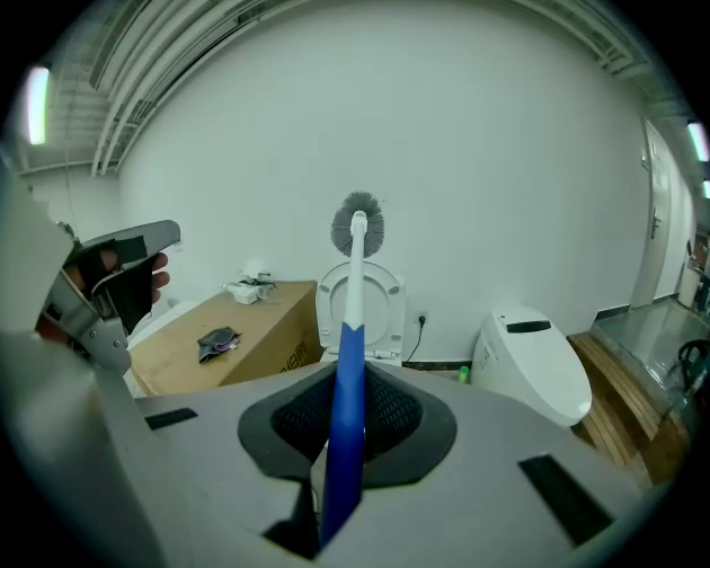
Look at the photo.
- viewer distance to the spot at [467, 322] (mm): 837
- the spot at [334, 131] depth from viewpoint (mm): 624
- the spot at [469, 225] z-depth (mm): 671
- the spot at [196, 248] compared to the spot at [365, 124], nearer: spot at [365, 124]
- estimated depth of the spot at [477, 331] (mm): 843
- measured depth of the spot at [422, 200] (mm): 678
